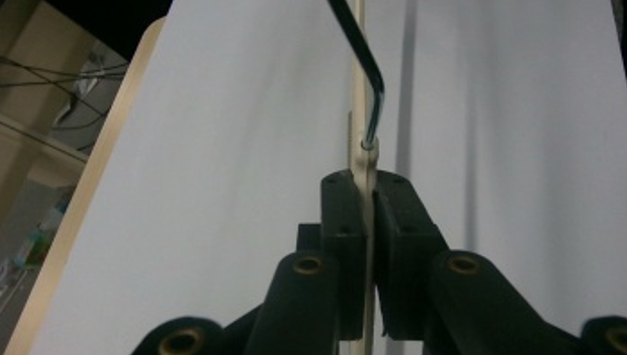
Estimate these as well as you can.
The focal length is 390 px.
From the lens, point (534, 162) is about 213 millimetres away.
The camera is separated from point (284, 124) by 336 millimetres.
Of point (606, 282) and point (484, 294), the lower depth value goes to point (484, 294).
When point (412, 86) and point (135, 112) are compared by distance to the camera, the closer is point (412, 86).
